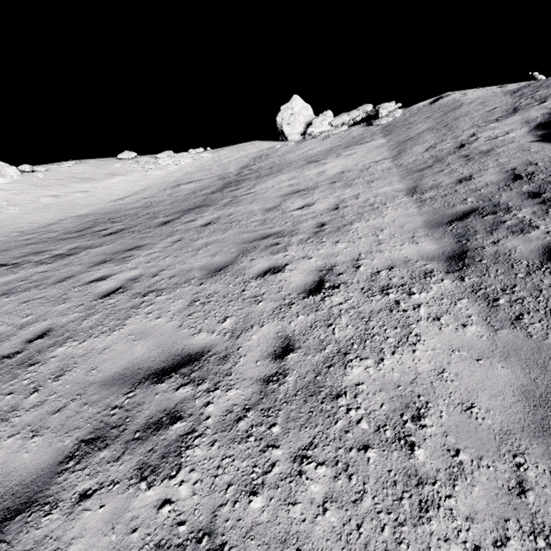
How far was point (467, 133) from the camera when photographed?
10.5 metres

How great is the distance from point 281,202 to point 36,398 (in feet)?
25.6

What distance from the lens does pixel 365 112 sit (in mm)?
19672

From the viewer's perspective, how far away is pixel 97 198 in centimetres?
1720

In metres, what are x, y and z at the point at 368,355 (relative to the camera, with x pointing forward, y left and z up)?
(2.94, -1.00, -0.85)

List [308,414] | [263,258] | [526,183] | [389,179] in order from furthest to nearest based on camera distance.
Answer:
[389,179]
[526,183]
[263,258]
[308,414]

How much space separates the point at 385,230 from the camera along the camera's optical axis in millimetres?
5691

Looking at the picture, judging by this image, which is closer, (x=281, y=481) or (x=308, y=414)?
(x=281, y=481)

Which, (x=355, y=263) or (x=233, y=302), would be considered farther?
(x=355, y=263)

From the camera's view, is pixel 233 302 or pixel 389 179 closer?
pixel 233 302

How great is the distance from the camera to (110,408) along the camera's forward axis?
9.52 feet

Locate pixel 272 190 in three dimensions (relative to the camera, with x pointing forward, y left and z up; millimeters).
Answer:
(11250, 123, 3463)

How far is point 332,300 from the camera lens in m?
3.89

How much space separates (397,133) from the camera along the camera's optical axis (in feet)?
45.2

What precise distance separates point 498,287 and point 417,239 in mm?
1809

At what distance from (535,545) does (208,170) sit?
21.0 m

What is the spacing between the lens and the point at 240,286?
4.71 metres

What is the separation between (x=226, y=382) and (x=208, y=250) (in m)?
4.27

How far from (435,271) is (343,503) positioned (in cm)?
334

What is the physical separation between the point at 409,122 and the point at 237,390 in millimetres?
16685

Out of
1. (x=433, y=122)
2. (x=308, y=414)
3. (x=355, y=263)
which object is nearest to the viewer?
(x=308, y=414)

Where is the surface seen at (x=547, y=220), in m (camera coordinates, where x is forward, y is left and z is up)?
(4.45, -4.38, 0.88)

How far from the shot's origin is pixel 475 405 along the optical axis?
2.29 metres
